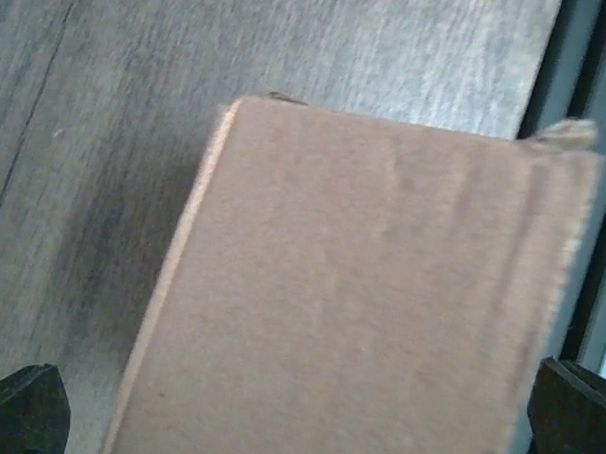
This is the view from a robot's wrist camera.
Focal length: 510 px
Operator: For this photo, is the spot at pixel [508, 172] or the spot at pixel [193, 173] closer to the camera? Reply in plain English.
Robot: It's the spot at pixel [508, 172].
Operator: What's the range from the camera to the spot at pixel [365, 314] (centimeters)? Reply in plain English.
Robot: 6.8 cm, roughly.
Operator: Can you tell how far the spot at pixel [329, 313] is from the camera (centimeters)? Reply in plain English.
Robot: Estimated at 7.1 cm.
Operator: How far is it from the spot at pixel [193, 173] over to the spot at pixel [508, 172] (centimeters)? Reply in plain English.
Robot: Looks like 14.3 cm.
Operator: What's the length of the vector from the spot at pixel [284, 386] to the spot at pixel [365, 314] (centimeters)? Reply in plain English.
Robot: They're about 1.6 cm apart.
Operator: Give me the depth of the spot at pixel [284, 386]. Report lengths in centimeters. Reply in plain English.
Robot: Roughly 7.3 cm from the viewpoint.
